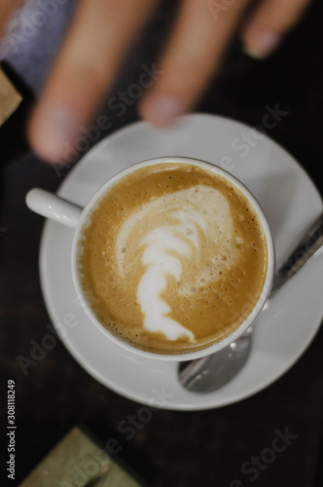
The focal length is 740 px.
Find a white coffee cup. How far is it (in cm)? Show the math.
Position in the image: (83, 219)
Endpoints: (26, 196), (264, 303)
Span in the image = sqrt((264 - 26)^2 + (303 - 196)^2) = 261 px
Actual span ≈ 12.1 cm
Depth = focal length * actual span / span in the image = 740 * 12.1 / 261 = 34.3 cm
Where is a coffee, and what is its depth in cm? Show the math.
Position in the image: (173, 258)
Endpoints: (146, 350), (200, 168)
Span in the image = sqrt((200 - 146)^2 + (350 - 168)^2) = 190 px
Actual span ≈ 9.0 cm
Depth = focal length * actual span / span in the image = 740 * 9.0 / 190 = 35.1 cm
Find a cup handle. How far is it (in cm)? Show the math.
Position in the image: (53, 207)
Endpoints: (26, 195), (79, 218)
Span in the image = sqrt((79 - 26)^2 + (218 - 195)^2) = 58 px
Actual span ≈ 2.7 cm
Depth = focal length * actual span / span in the image = 740 * 2.7 / 58 = 34.4 cm
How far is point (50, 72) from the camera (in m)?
0.418
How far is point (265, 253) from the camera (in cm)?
34.7
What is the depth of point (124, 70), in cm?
41.5
